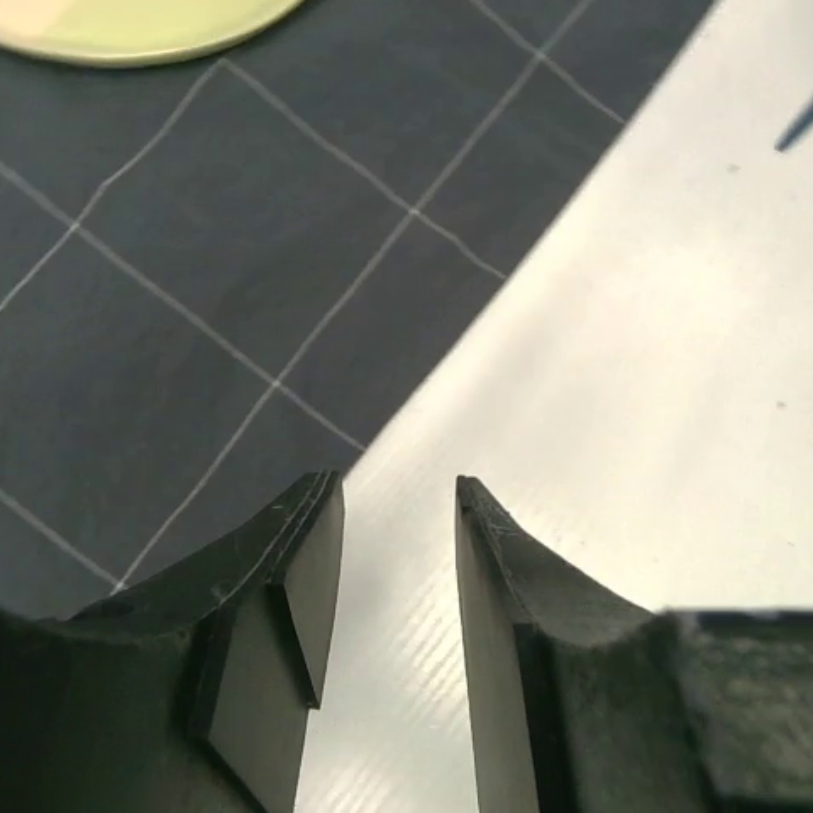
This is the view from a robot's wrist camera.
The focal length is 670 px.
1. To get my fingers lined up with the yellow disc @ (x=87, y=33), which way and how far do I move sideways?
left 122 mm
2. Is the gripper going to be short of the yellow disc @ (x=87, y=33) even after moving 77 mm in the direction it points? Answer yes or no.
yes
